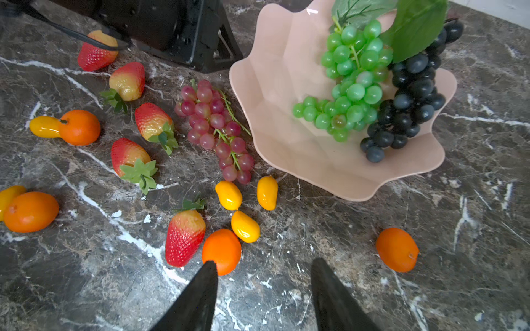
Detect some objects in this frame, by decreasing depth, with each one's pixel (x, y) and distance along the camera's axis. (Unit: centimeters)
1. pink bowl: [283, 67]; 26.1 cm
2. red strawberry: [90, 58]; 25.9 cm
3. orange fruit: [77, 127]; 23.0 cm
4. red strawberry: [153, 124]; 22.9 cm
5. green leaf: [163, 138]; 22.8 cm
6. red grape bunch: [214, 124]; 22.7 cm
7. small yellow fruit: [267, 187]; 22.5 cm
8. green grape bunch: [359, 59]; 22.3 cm
9. small yellow fruit: [230, 196]; 22.2 cm
10. red strawberry: [130, 162]; 21.8 cm
11. small yellow fruit: [244, 227]; 21.3 cm
12. orange fruit: [396, 248]; 20.6 cm
13. red strawberry: [186, 231]; 20.1 cm
14. orange fruit: [223, 247]; 20.0 cm
15. green leaf: [416, 23]; 18.4 cm

